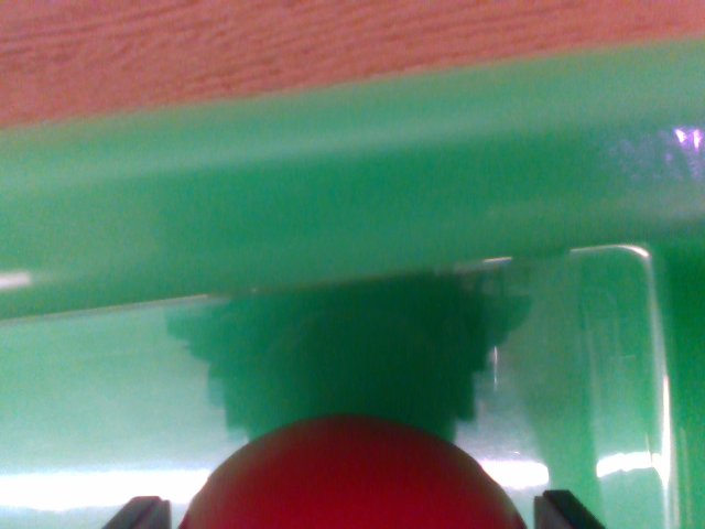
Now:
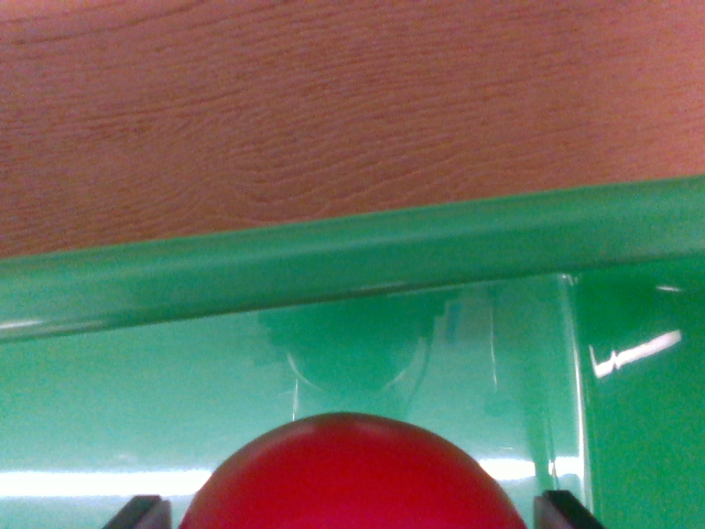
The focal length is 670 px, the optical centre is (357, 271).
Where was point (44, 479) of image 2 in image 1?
out of view
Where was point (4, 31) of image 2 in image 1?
out of view
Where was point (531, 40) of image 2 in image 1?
out of view
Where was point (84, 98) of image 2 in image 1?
out of view
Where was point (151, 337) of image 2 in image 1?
[82, 346]
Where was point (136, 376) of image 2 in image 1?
[62, 398]
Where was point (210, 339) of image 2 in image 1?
[164, 348]
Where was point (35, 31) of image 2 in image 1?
out of view
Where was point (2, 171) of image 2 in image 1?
out of view
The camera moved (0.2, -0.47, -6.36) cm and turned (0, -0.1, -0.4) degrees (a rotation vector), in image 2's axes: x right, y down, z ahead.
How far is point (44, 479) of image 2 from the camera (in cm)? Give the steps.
Match in image 1: out of view, so can't triangulate
Depth ≈ 24.6 cm
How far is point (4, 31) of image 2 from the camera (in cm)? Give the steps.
Match in image 1: out of view, so can't triangulate
Depth ≈ 22.2 cm
